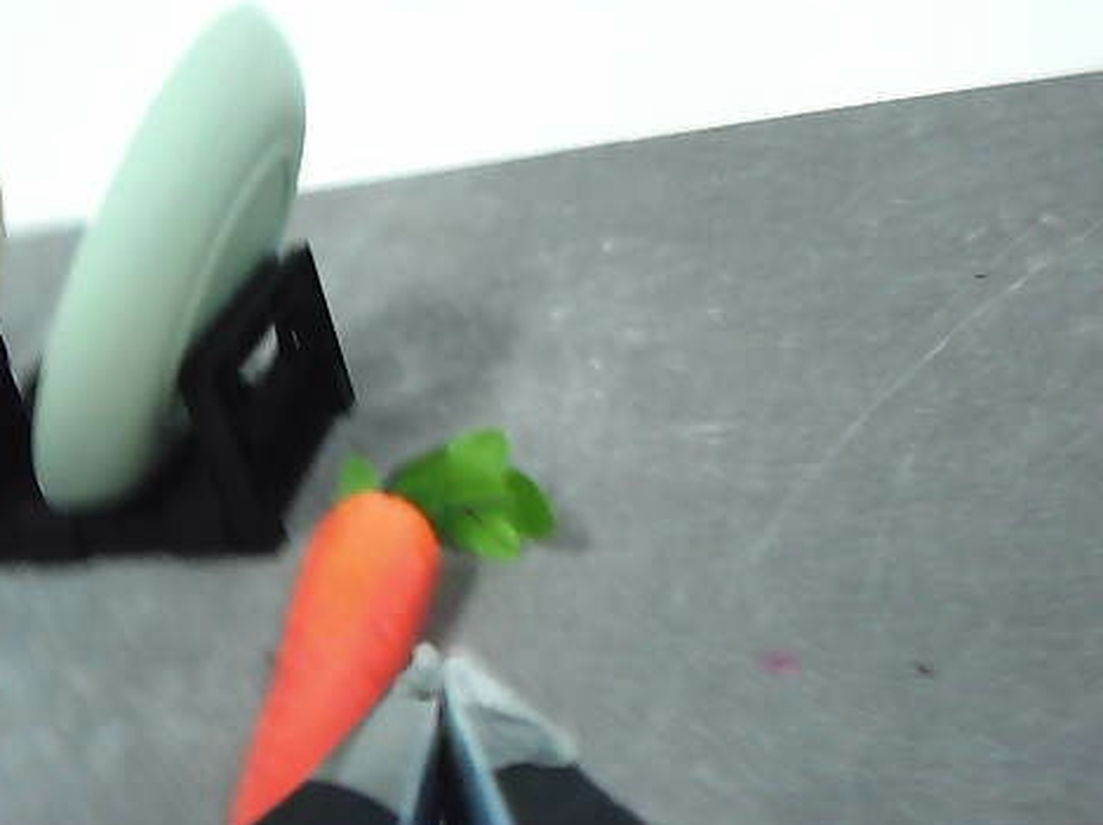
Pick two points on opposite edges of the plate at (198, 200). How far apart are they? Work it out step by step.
Physical size ≈ 18.1 cm
Edges: (50, 501), (282, 39)
Apparent size = √((282 − 50)² + (501 − 39)²) = 517 px
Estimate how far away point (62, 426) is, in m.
0.347
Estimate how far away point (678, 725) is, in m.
0.288
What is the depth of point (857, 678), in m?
0.288
